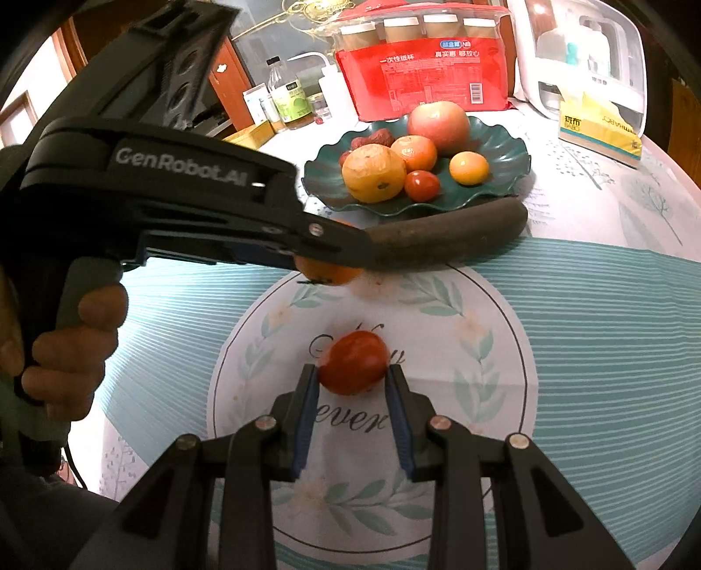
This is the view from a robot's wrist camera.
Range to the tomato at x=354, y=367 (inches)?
About 4.5 inches
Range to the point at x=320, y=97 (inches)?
About 18.2 inches
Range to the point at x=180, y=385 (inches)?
About 6.9 inches
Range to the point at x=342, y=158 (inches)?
About 10.5 inches
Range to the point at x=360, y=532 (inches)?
About 3.6 inches
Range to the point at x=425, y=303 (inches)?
About 6.2 inches
